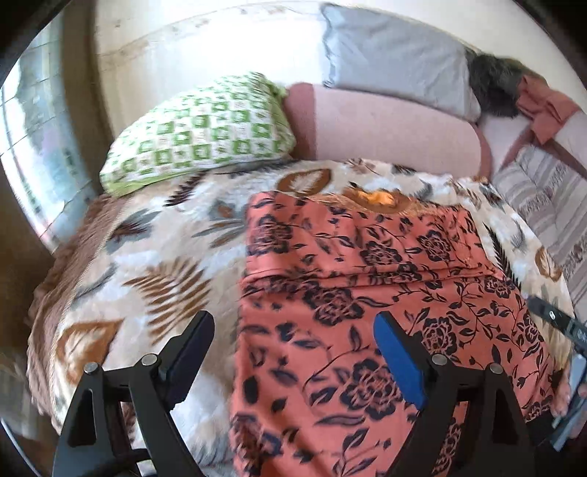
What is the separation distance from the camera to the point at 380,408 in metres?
0.181

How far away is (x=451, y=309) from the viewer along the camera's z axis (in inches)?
9.86

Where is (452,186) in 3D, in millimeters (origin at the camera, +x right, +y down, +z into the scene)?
(458, -190, 506)

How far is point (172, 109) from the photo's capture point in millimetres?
437

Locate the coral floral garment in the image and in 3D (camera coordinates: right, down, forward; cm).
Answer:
(367,294), at (10.2, 5.7, 29.1)

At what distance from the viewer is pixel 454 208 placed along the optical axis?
413 mm

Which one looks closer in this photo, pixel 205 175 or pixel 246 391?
pixel 246 391

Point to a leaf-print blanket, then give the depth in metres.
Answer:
[147,257], 0.334 metres

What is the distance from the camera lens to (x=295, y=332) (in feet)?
0.802

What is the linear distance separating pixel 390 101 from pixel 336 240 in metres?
0.583

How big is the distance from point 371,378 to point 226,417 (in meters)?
0.159

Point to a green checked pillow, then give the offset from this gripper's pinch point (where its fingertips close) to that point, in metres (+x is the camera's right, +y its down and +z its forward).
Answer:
(198, 136), offset (-0.217, -0.304, 0.310)

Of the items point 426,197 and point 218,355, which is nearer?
point 218,355

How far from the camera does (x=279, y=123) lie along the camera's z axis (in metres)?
0.521

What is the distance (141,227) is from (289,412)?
1.421 ft

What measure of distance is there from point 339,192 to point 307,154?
22.7 cm

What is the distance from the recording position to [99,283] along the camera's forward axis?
28.7 cm

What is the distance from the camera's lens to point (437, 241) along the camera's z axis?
0.350m

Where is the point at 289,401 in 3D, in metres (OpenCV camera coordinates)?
(-0.003, 0.150, 0.191)

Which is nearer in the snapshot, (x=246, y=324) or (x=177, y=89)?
(x=246, y=324)
